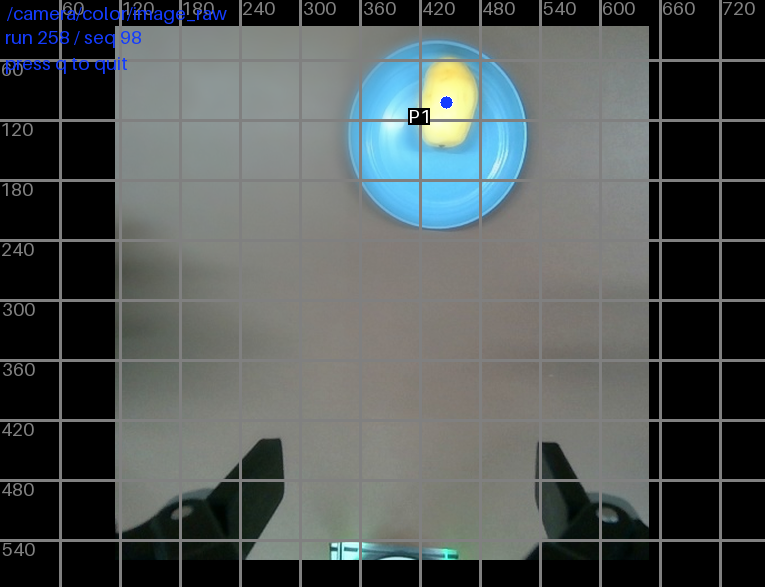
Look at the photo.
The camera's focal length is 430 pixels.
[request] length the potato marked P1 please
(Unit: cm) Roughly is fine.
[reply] Around 9 centimeters, longest side.
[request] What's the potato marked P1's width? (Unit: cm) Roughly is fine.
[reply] Looks like 6 centimeters.
